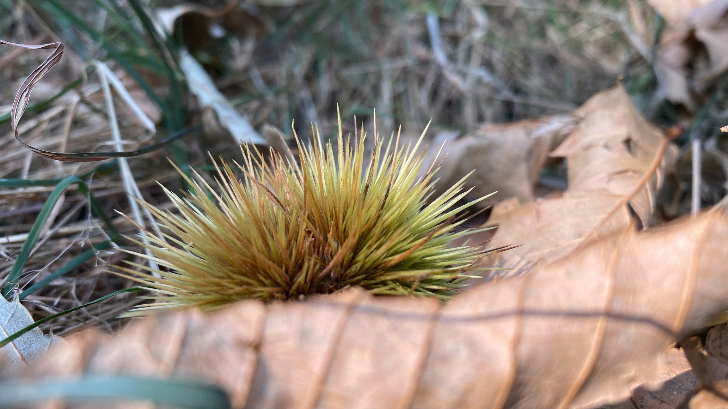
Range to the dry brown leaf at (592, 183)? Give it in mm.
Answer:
Roughly 136 millimetres.
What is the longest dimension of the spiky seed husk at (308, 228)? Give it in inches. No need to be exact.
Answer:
It comes to about 3 inches.
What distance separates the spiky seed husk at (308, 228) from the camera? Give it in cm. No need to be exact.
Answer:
Roughly 11 centimetres.
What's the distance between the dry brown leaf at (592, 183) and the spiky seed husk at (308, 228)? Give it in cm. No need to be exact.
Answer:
I'd say 8 centimetres.
